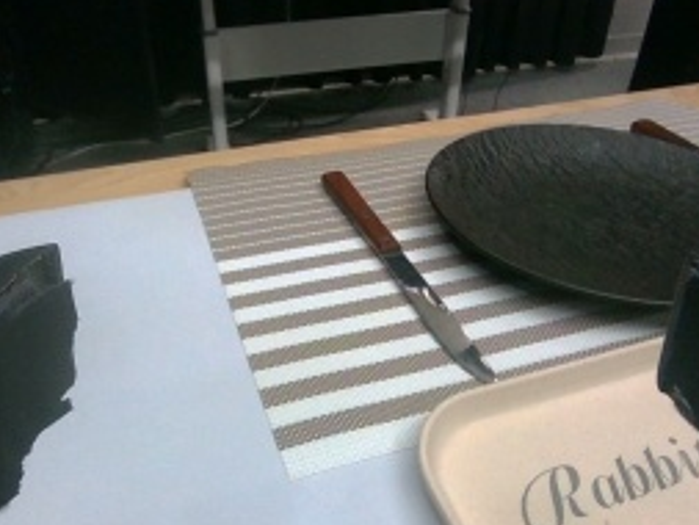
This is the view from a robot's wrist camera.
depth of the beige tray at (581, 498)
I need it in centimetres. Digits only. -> 22.5
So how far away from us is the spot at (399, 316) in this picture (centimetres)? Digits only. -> 30.7
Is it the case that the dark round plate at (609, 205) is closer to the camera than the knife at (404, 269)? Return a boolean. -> False
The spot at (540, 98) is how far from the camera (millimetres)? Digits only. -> 2314
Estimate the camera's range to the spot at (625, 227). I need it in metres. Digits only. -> 0.367
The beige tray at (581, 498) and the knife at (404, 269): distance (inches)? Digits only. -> 5.7
